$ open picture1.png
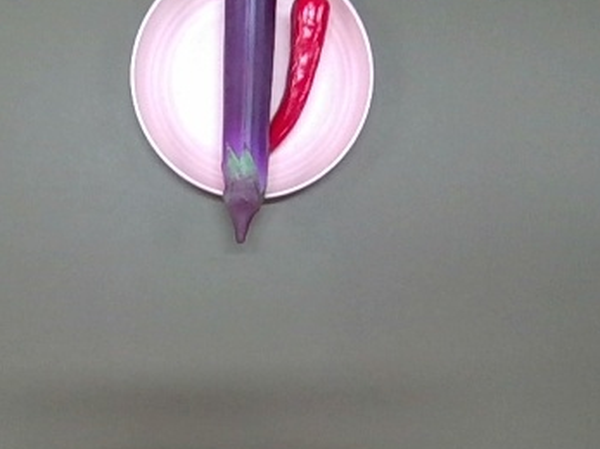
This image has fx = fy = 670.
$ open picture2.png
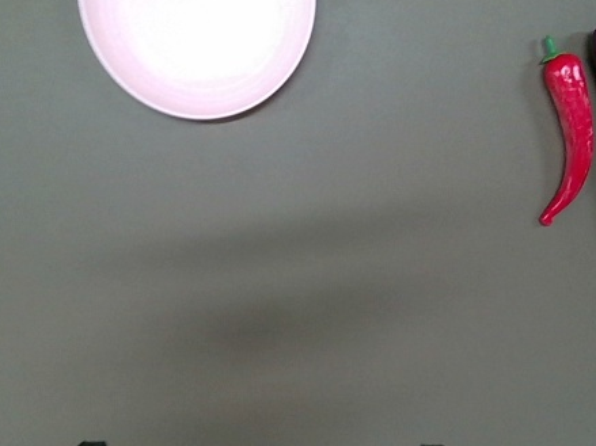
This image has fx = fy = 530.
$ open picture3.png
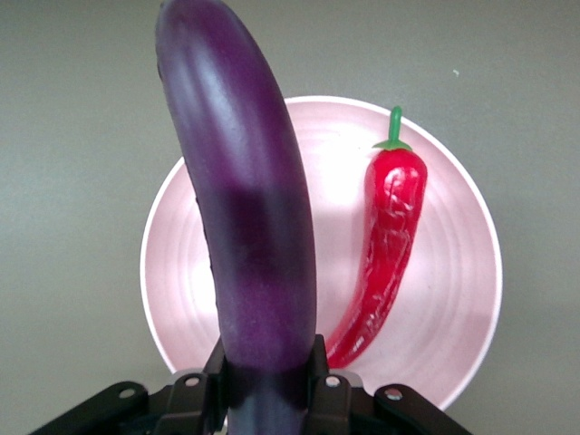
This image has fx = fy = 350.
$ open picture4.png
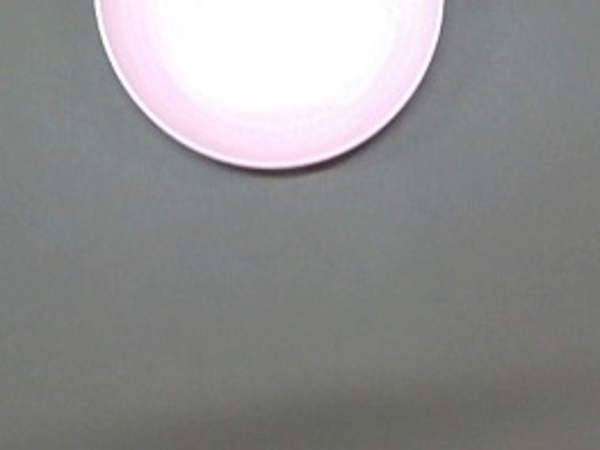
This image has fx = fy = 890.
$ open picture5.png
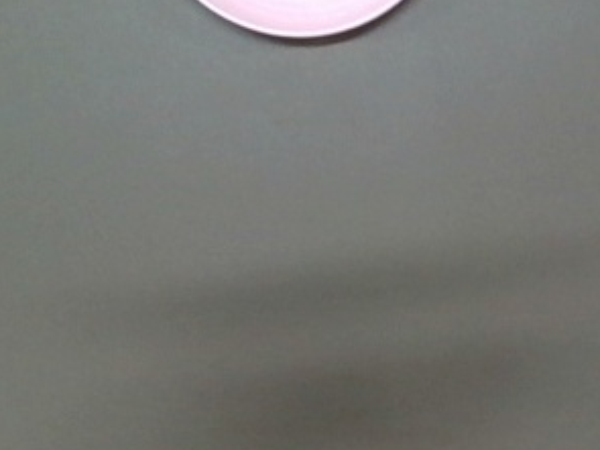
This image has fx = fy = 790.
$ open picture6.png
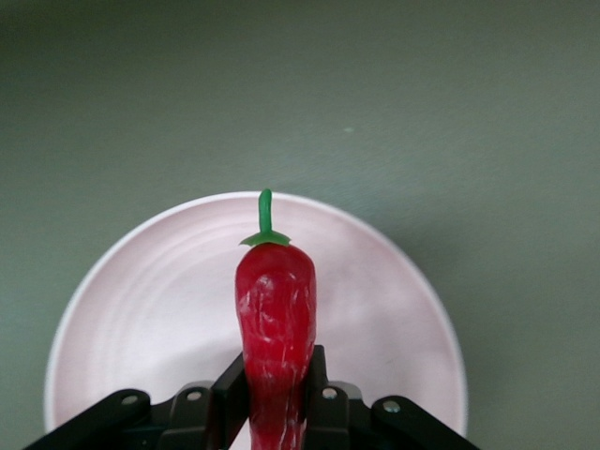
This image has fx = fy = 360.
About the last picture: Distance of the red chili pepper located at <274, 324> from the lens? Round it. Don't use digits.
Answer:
thirteen centimetres
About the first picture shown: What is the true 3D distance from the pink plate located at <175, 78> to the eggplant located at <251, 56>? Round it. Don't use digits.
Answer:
eight centimetres
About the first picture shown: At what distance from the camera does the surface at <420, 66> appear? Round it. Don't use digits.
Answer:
sixty centimetres
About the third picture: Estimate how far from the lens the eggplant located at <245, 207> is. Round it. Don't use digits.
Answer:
ten centimetres
